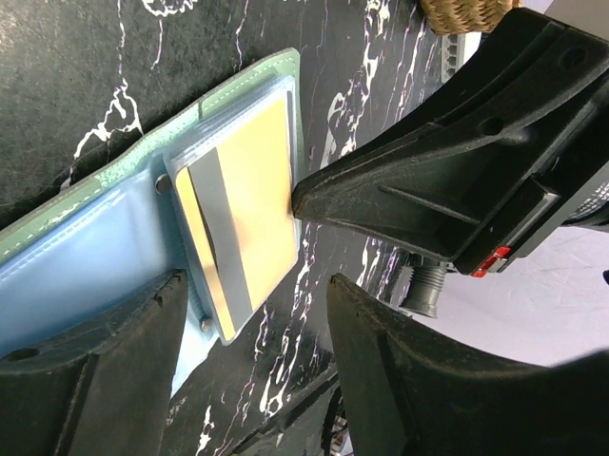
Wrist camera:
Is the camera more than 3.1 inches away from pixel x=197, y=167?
yes
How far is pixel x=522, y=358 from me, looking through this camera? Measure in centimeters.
71.5 centimeters
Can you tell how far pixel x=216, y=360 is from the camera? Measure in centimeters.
19.3 centimeters
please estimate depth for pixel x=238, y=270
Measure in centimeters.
15.9 centimeters
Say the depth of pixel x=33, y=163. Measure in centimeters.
9.0 centimeters
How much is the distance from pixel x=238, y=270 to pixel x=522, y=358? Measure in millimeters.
704 millimeters
